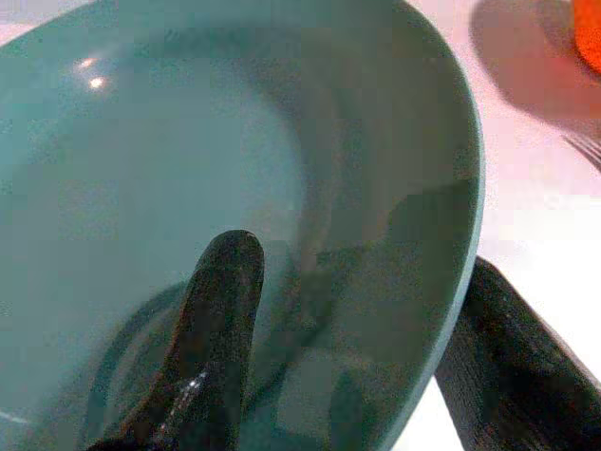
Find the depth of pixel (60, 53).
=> ~6.6 inches
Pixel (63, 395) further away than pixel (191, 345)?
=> yes
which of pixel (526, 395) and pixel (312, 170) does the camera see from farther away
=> pixel (312, 170)
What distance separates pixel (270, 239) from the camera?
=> ~4.7 inches
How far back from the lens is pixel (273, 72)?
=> ~5.6 inches
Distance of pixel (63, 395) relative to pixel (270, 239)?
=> ~3.0 inches
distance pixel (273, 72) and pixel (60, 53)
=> ~4.0 inches
